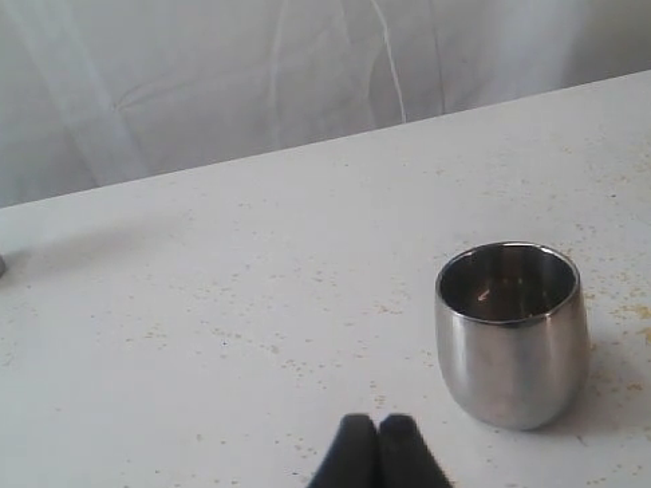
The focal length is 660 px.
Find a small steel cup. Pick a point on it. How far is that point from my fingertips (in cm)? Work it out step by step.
Where the fingertips would meet: pixel (377, 463), depth ≈ 12.0 cm
Small steel cup: pixel (490, 363), depth ≈ 29.4 cm
Forward = object depth − fingertip depth = 29.4 − 12.0 = 17.4 cm
Right of the fingertips ≈ 5.3 cm
Down from the fingertips ≈ 0.2 cm
Straight-line distance = √(forward² + right² + down²) = √(17.4² + 5.3² + 0.2²) = 18.2 cm
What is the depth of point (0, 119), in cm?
74.9
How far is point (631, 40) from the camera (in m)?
0.75
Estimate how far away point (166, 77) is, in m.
0.73
